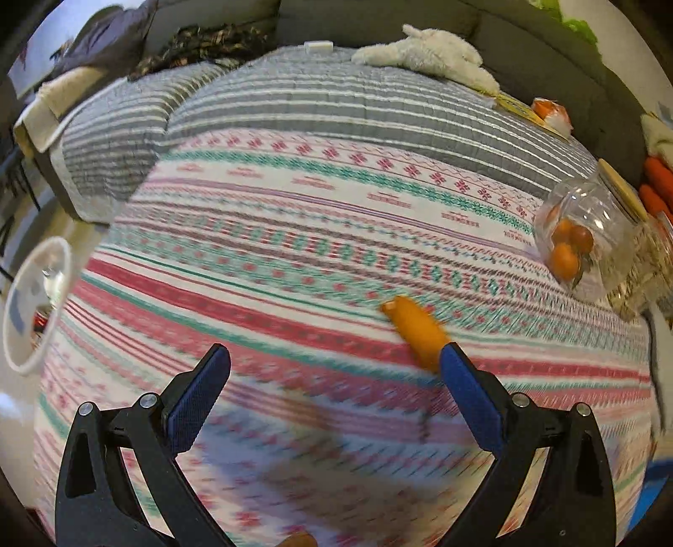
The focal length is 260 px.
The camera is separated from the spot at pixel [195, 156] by 244 millimeters.
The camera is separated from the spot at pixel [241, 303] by 164 millimeters.
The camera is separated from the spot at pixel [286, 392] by 137 millimeters.
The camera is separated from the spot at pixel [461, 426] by 130 millimeters.
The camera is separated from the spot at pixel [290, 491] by 104 millimeters.
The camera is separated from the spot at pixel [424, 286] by 183 millimeters.
